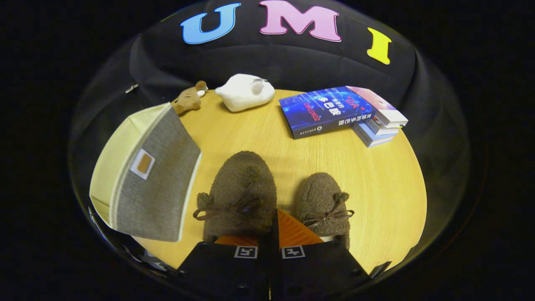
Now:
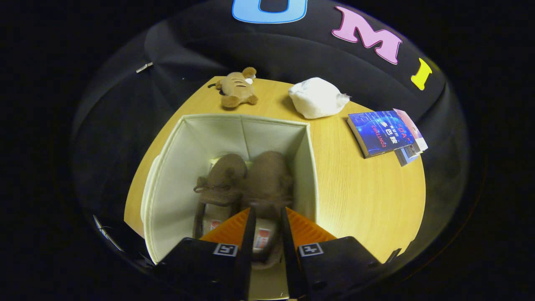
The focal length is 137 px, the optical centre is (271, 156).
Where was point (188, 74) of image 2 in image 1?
[166, 93]
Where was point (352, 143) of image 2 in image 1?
[280, 125]
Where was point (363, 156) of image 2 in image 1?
[292, 136]
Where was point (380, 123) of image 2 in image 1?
[318, 99]
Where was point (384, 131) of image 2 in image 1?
[321, 105]
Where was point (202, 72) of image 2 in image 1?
[175, 90]
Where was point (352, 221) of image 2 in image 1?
hidden
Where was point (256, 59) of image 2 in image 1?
[209, 73]
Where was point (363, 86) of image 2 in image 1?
[312, 74]
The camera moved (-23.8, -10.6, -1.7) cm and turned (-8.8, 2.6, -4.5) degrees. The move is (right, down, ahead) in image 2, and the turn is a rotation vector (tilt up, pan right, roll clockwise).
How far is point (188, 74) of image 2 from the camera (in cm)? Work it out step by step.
In image 1: (166, 93)
Lens distortion: too large to triangulate
Depth by eye ≈ 53.9 cm
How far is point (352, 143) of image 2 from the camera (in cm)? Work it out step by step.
In image 1: (280, 125)
Lens distortion: too large to triangulate
Depth by eye ≈ 38.0 cm
